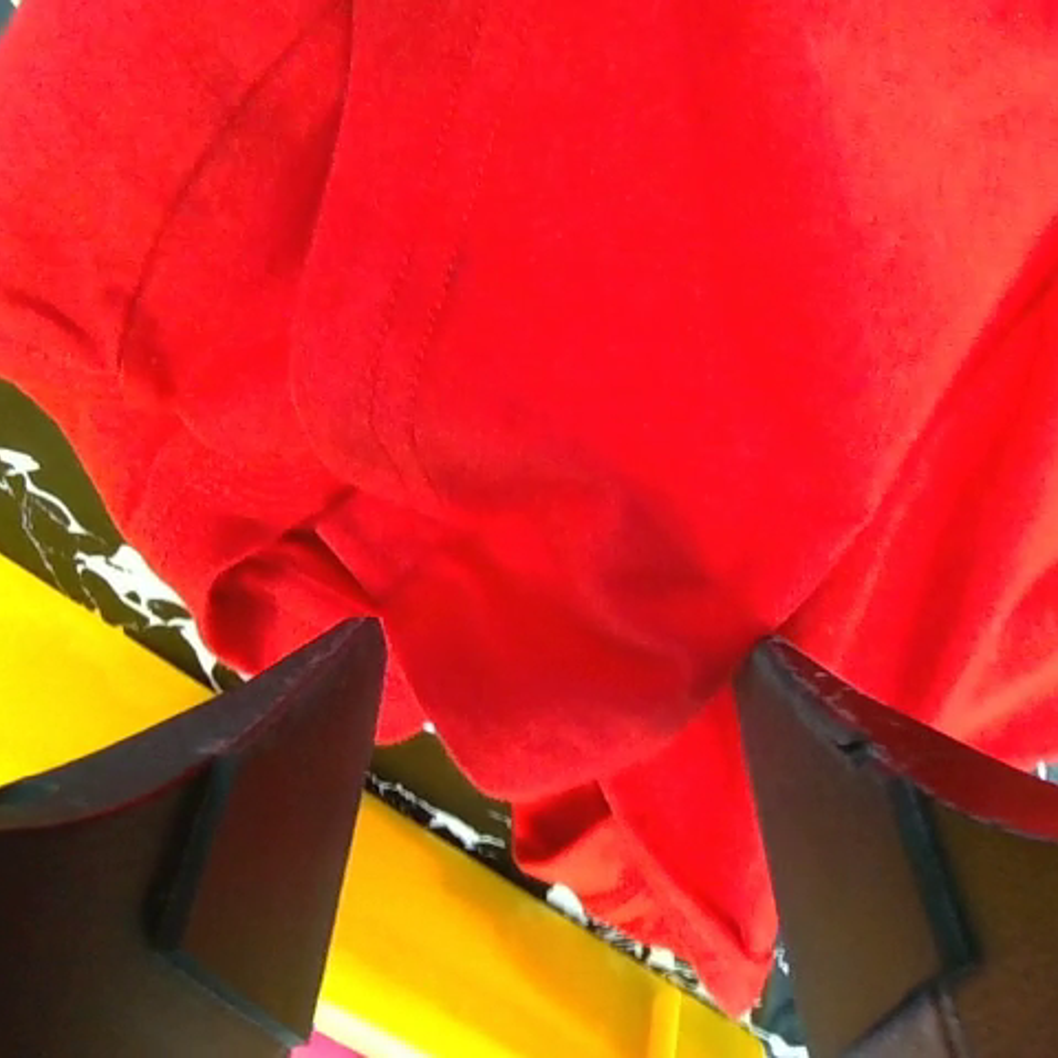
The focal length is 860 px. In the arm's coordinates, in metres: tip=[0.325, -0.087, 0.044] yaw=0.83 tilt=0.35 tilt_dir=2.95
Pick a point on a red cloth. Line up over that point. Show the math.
Red cloth: pixel (591, 342)
Where the gripper would land: (561, 634)
Gap right in the image ~ 0.002 m
Gap up in the image ~ 0.051 m
Image right, in the arm's axes = (cos(yaw), sin(yaw)) = (cos(0.83), sin(0.83)) = (0.675, 0.738)
Image up, in the arm's axes = (-sin(yaw), cos(yaw)) = (-0.738, 0.675)
Move = gap right * image right + gap up * image up = 0.002 * (0.675, 0.738) + 0.051 * (-0.738, 0.675) = (-0.036, 0.036) m
New position = tip + move = (0.325, -0.087) + (-0.036, 0.036) = (0.289, -0.051) m
Length of the move = sqrt((-0.036)**2 + 0.036**2) = 0.051 m
Lined up before moving (within 0.02 m)? 0.051 >= 0.02, so no
